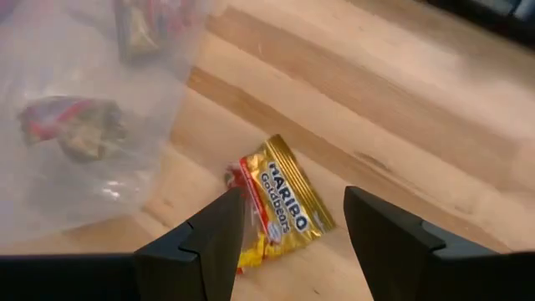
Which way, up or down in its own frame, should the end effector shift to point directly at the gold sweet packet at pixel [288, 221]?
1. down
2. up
1. down
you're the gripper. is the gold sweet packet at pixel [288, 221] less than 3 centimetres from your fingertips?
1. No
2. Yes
1. No
